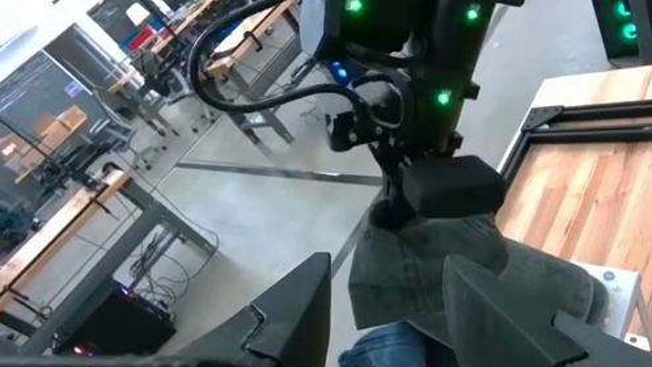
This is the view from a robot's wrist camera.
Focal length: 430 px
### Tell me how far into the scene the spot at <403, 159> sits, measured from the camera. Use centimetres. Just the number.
33

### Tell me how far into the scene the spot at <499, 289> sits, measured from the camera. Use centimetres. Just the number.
8

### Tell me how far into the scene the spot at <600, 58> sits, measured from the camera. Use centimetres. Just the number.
212

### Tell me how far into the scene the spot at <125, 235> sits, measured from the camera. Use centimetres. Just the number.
283

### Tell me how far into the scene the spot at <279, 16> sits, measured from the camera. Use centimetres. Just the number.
349

